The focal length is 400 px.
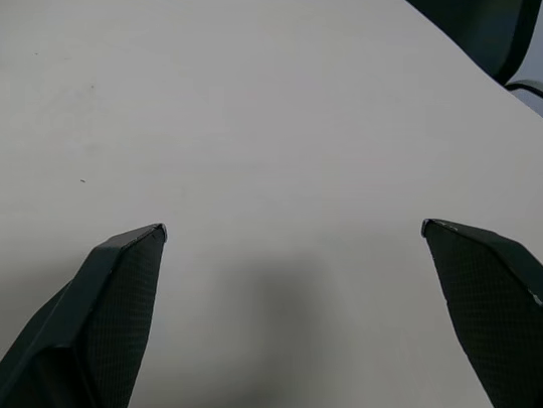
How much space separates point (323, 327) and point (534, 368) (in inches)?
2.73

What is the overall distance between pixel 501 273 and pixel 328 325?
6.6 cm

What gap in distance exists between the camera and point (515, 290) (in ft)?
0.23

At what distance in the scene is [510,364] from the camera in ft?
0.24

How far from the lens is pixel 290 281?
5.45 inches

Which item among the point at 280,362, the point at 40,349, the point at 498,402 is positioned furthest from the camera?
the point at 280,362

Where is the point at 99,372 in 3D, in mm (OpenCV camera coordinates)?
(-28, 27, 62)

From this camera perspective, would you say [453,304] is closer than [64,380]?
No

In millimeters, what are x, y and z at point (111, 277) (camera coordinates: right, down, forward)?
(-28, 13, 68)

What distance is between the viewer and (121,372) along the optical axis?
2.81 inches

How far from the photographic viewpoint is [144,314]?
8.6 cm

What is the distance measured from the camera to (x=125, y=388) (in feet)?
0.24

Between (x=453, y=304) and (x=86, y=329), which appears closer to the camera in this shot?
(x=86, y=329)

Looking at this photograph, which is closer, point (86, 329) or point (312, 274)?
point (86, 329)

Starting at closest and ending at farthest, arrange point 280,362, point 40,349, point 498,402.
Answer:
point 40,349, point 498,402, point 280,362

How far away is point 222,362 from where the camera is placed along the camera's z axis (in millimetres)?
115

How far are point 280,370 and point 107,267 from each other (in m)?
0.07

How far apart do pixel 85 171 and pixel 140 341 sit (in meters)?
0.10

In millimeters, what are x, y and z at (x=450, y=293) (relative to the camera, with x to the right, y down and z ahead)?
(41, 21, 93)

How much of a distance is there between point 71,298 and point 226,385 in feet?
0.20

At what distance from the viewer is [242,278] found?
135 millimetres

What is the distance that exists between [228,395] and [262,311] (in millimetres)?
28

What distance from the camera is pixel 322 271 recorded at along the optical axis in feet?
0.47
